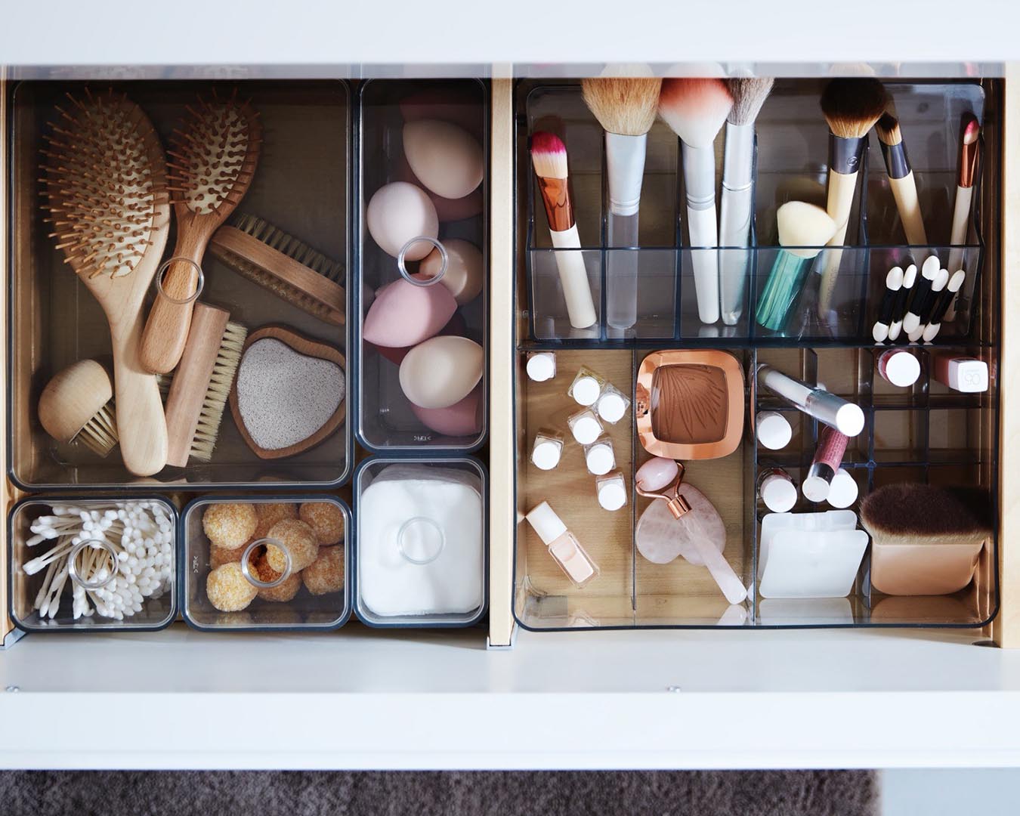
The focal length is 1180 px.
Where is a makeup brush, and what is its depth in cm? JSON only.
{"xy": [623, 178], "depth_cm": 67.6}
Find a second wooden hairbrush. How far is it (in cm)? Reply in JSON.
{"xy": [199, 212], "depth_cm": 71.4}
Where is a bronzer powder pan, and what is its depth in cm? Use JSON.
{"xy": [690, 404], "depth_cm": 74.2}
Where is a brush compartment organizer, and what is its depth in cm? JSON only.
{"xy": [778, 181], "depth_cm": 69.5}
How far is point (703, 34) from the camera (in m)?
0.535
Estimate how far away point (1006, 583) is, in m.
0.692
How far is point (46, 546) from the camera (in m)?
0.733
